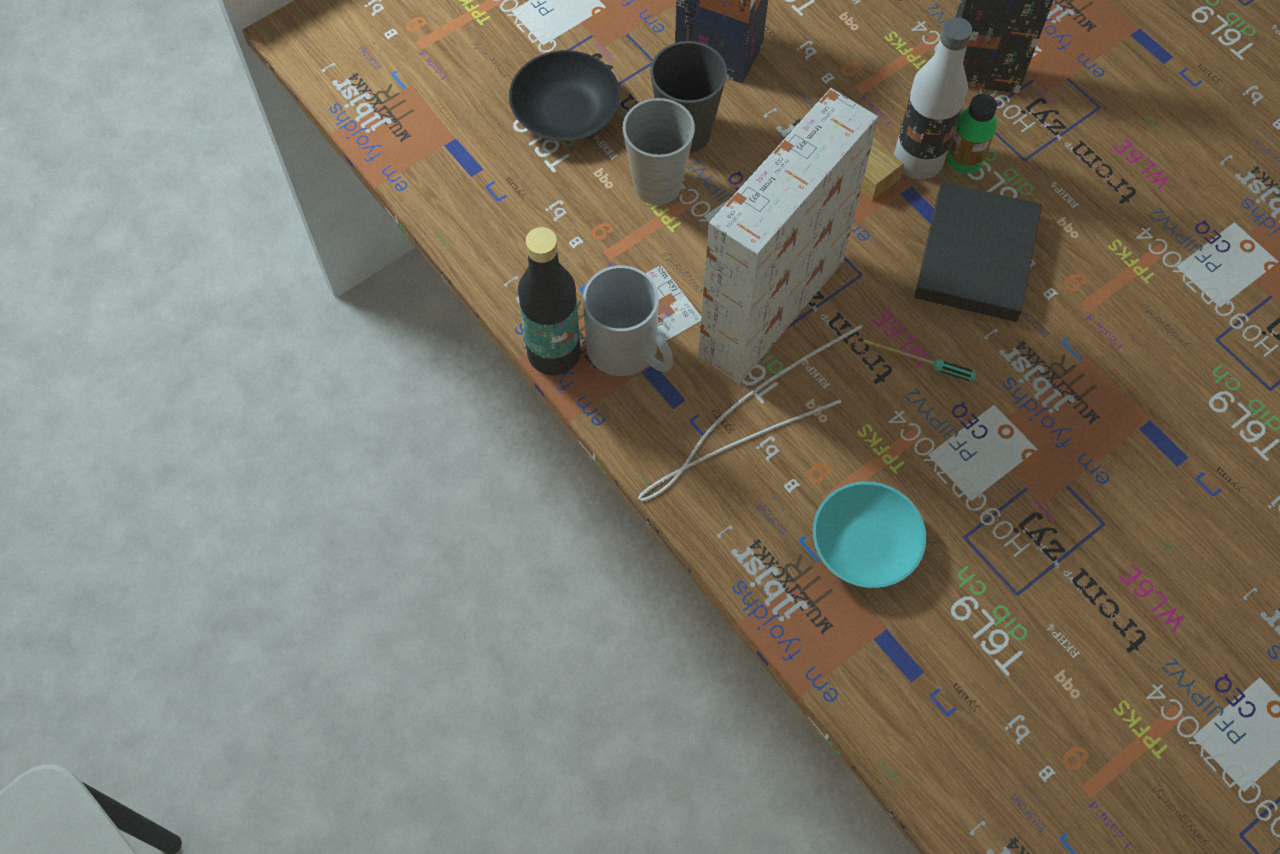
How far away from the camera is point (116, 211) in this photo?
2468 millimetres

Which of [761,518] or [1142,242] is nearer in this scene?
[761,518]

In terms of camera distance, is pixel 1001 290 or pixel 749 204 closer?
pixel 749 204

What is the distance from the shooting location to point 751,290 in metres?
1.41

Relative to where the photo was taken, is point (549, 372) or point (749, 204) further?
point (549, 372)

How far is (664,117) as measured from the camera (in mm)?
1640

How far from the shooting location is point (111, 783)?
2059mm

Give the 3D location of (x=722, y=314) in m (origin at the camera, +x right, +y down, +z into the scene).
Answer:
(0.085, -0.117, 1.489)

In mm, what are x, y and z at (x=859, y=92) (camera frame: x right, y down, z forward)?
(269, -410, 1762)

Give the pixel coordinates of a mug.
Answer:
[621,309]

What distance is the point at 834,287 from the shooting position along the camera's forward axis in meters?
1.65

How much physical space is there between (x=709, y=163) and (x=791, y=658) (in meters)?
0.61

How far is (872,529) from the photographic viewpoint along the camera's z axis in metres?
1.52

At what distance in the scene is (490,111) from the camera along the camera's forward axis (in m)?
1.75

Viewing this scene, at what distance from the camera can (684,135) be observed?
1639 mm

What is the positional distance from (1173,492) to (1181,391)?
12.4cm

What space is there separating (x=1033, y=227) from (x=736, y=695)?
83.7cm

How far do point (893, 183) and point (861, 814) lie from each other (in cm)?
90.5
